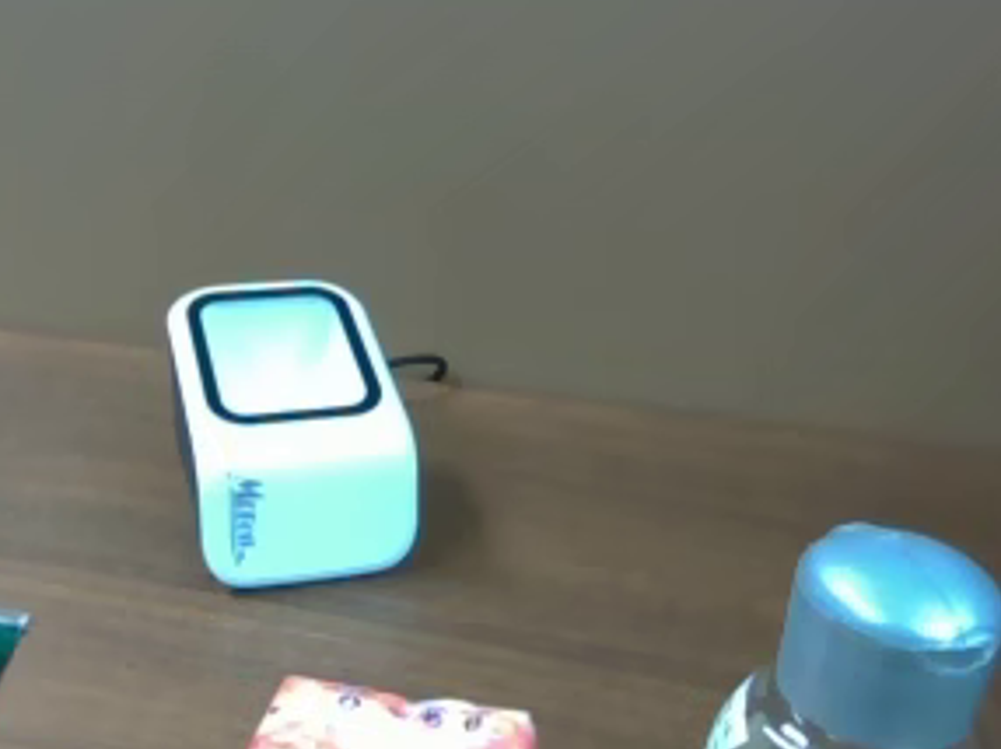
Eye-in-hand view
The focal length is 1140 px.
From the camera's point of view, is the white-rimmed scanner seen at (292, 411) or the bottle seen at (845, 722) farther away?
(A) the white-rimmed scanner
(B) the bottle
(A) the white-rimmed scanner
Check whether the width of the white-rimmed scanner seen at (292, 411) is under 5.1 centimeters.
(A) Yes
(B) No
(B) No
